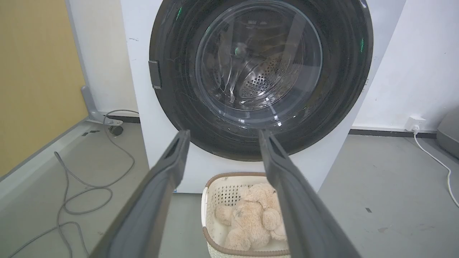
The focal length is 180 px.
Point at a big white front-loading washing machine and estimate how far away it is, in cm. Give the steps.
Location: (247, 65)
Edges: (136, 96), (364, 96)
Span in the image = 364 - 136 = 228 px
Physical span ≈ 59.3 cm
Depth = focal length × physical span / span in the image = 180 × 59.3 / 228 = 46.8 cm
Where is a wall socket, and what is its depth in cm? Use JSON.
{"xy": [416, 120], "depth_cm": 106.9}
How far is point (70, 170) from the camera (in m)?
0.732
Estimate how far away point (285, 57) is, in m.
0.440
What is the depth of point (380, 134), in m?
1.140
